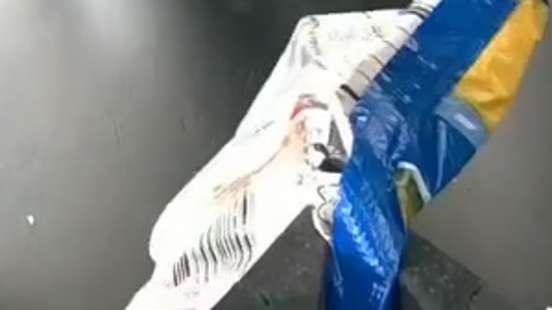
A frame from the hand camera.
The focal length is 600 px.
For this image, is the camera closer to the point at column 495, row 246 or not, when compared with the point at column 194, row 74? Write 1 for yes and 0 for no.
1
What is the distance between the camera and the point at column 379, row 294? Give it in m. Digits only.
0.080
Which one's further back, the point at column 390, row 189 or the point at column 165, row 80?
point at column 165, row 80
